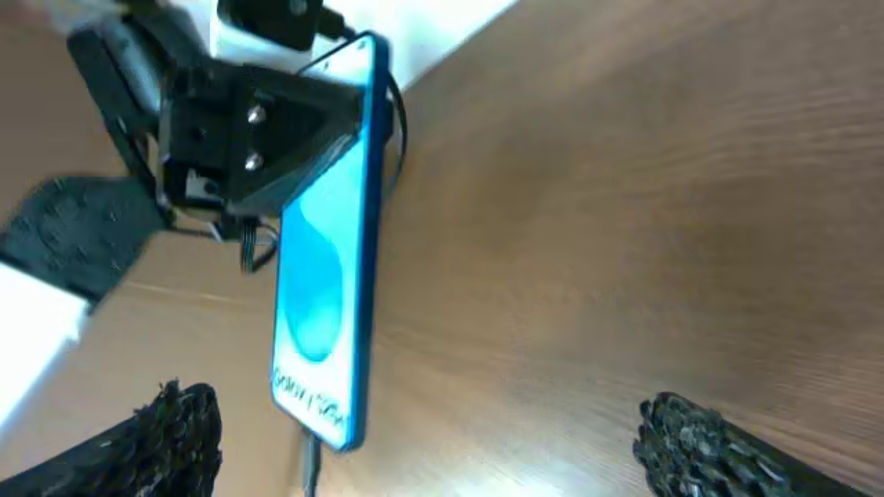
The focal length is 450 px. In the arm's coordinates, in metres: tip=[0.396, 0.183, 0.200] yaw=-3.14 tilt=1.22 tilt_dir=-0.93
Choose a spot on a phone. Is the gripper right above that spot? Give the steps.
Phone: pixel (333, 214)
Where the gripper would land: (851, 432)
Offset right in the picture ≈ -0.070 m
Offset up in the picture ≈ 0.077 m
Picture right, in the arm's axes = (cos(yaw), sin(yaw)) = (cos(-3.14), sin(-3.14)) = (-1.000, -0.002)
Picture up, in the arm's axes = (-sin(yaw), cos(yaw)) = (0.002, -1.000)
Move = offset right × picture right + offset up × picture up = -0.070 × (-1.000, -0.002) + 0.077 × (0.002, -1.000) = (0.070, -0.077) m
New position = tip + move = (0.396, 0.183) + (0.070, -0.077) = (0.466, 0.106) m
Length of the move = √(0.070² + (-0.077)²) = 0.104 m
Lined up (within 0.02 m)? 0.104 ≥ 0.02, so no
